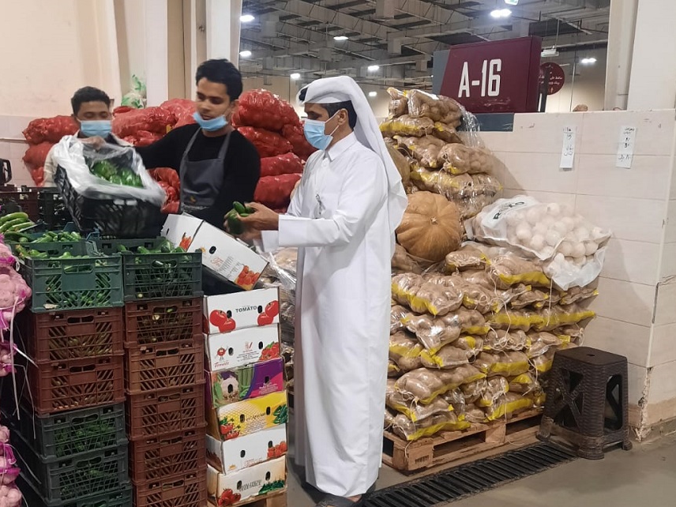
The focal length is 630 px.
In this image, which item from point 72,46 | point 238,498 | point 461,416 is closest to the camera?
point 238,498

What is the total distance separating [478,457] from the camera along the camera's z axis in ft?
10.9

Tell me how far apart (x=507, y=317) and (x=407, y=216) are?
2.56 ft

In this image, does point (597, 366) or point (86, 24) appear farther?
point (86, 24)

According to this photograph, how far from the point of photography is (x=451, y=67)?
15.6 ft

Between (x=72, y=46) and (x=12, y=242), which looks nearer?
(x=12, y=242)

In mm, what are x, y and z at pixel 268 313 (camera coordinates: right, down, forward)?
(-273, 236, 2475)

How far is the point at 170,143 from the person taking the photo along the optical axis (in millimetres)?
2921

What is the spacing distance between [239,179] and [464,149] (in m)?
1.77

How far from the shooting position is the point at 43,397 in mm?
2016

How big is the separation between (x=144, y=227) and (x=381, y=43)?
14.7m

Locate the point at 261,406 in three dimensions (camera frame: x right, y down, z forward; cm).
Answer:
(-30, 60, 249)

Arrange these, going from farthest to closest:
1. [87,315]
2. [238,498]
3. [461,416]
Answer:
[461,416]
[238,498]
[87,315]

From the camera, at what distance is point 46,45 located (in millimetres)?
5863

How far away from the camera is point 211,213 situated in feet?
8.92

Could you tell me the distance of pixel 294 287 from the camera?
3.67 metres

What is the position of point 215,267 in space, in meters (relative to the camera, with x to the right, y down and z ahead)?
(-0.46, 0.05, 2.40)

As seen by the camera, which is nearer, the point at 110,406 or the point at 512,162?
the point at 110,406

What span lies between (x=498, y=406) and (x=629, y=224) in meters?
1.28

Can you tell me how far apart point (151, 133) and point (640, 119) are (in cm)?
337

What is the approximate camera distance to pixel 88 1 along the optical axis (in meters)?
6.11

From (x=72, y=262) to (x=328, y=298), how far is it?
3.32ft

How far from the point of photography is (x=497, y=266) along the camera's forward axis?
341cm
